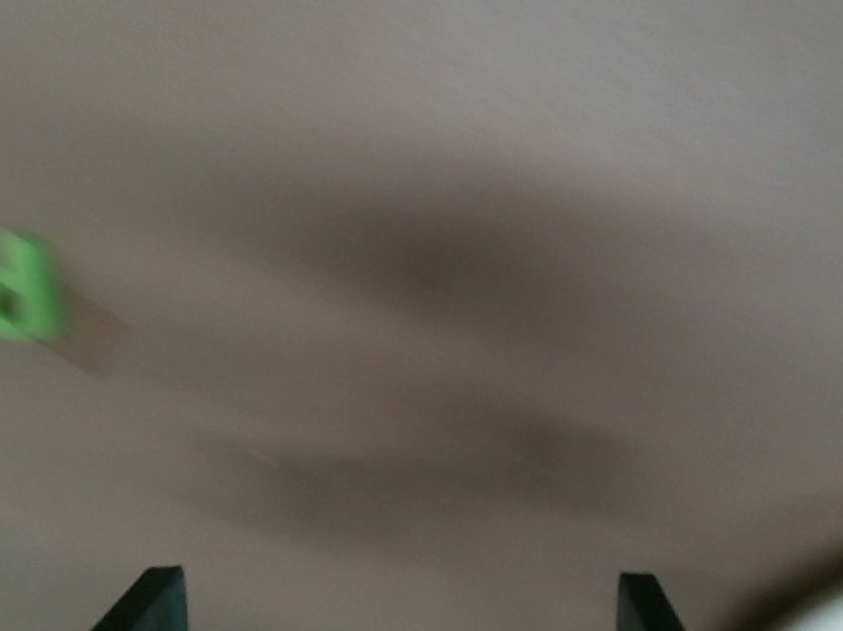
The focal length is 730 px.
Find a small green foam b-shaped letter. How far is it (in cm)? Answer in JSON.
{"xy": [12, 293], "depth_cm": 23.6}
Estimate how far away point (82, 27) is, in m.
0.215
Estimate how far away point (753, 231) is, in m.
0.210
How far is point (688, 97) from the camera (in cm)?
20.3
